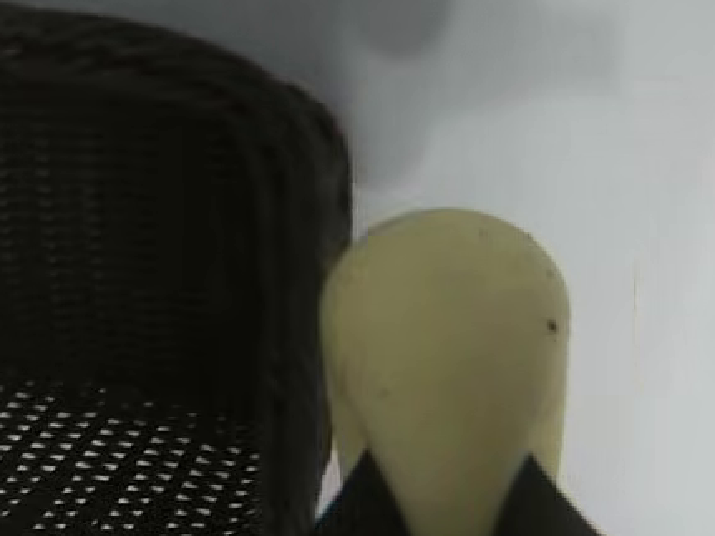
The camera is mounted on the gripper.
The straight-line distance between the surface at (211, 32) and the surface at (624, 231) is 16cm.
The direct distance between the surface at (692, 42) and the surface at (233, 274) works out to 18cm.
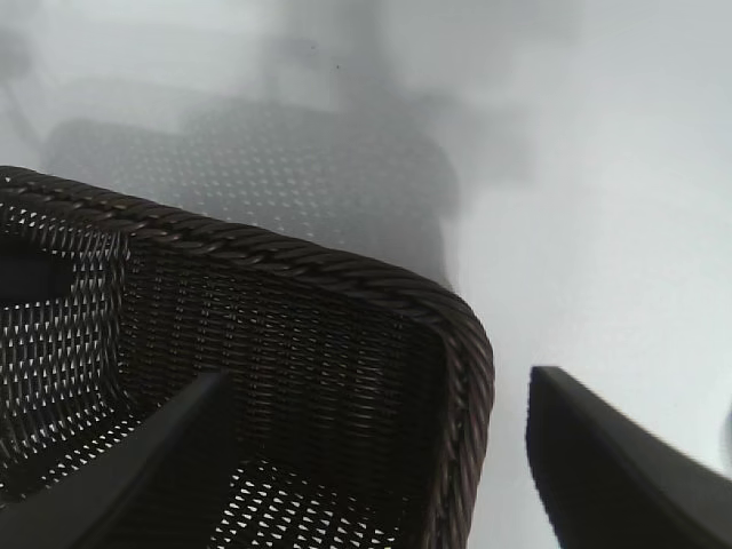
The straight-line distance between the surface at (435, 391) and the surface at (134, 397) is 20cm.
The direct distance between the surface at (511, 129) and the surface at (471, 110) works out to 2cm.
